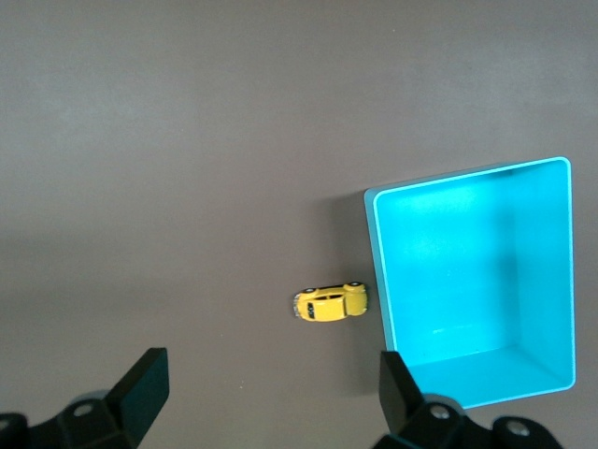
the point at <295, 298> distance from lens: 555 mm.
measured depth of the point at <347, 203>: 529 mm.
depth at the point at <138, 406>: 122 mm.
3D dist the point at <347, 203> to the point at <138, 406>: 435 mm.
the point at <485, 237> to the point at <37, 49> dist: 676 mm.
